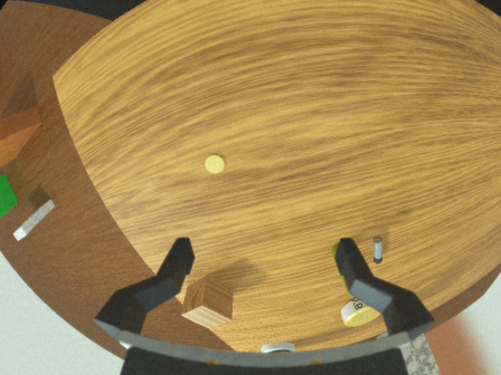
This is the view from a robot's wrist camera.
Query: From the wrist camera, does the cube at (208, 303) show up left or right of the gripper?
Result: left
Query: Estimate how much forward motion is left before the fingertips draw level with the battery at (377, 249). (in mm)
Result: about 101 millimetres
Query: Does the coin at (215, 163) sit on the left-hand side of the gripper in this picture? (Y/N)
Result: Y
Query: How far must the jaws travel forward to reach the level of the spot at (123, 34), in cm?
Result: about 9.6 centimetres
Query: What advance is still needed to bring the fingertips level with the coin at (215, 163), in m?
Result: about 0.100 metres
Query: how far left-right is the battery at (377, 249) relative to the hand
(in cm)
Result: 15.8 centimetres to the right
